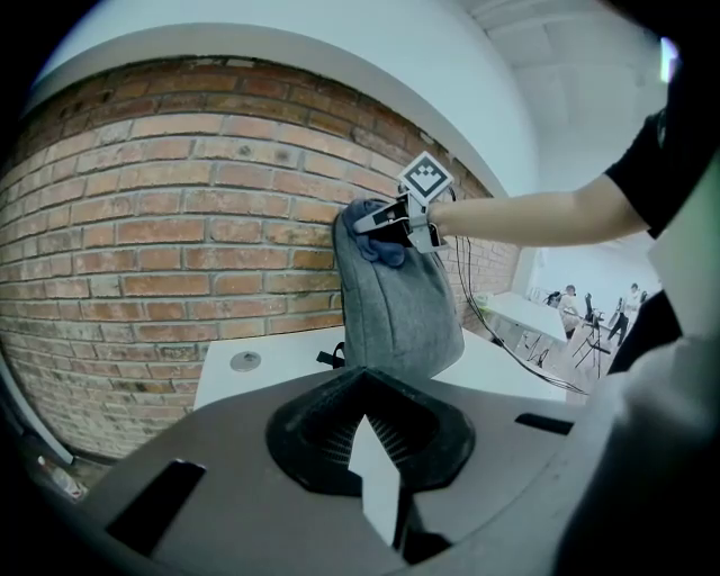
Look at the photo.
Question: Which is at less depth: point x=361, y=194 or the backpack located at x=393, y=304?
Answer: The backpack located at x=393, y=304

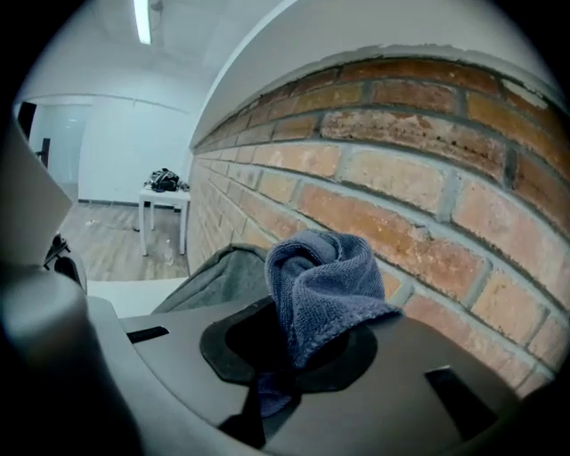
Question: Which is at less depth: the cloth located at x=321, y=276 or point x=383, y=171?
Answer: The cloth located at x=321, y=276

